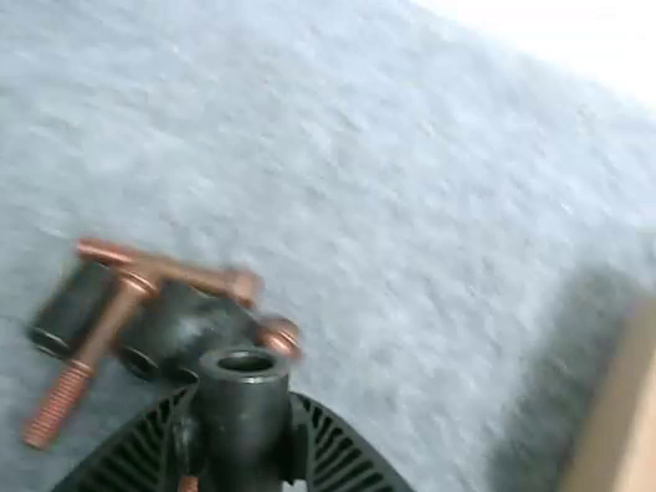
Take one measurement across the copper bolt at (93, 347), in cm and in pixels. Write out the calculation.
Real span ≈ 7.2 cm
Opposite edges: (26, 443), (148, 270)
Span in pixels = √((148 - 26)² + (443 - 270)²) = 212 px
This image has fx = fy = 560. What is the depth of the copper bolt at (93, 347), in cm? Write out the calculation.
Distance from the camera = focal length · real span / span in pixels = 560 · 7.2 / 212 = 19.0 cm
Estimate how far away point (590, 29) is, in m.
0.38
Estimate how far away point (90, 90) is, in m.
0.28
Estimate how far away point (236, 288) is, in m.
0.21
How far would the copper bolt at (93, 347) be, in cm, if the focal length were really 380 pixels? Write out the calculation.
Distance from the camera = focal length · real span / span in pixels = 380 · 7.2 / 212 = 12.9 cm
